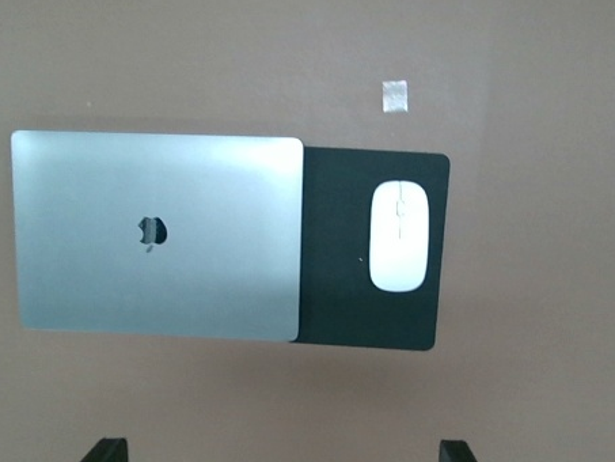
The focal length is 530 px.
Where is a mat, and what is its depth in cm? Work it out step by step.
Pixel: (336, 247)
Endpoints: (365, 347), (377, 151)
Size in pixels = sqrt((377 - 365)^2 + (347 - 151)^2) = 196 px
True size ≈ 20.8 cm
Depth = focal length * true size / size in pixels = 530 * 20.8 / 196 = 56.2 cm
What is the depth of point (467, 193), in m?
0.540
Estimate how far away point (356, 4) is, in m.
0.518
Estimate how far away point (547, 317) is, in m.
0.555
